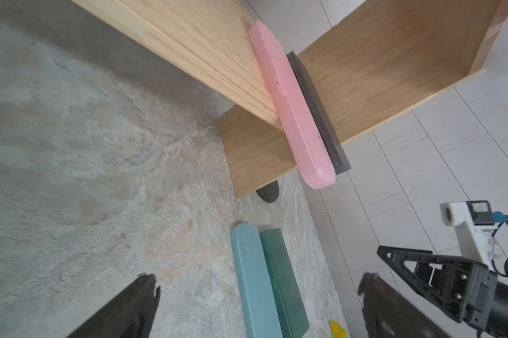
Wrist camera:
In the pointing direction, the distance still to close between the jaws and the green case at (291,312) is 194 mm.
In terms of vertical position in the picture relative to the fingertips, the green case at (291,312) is further down.
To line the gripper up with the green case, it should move 63 mm right and 359 mm down.
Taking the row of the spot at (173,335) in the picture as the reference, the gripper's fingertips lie above it.
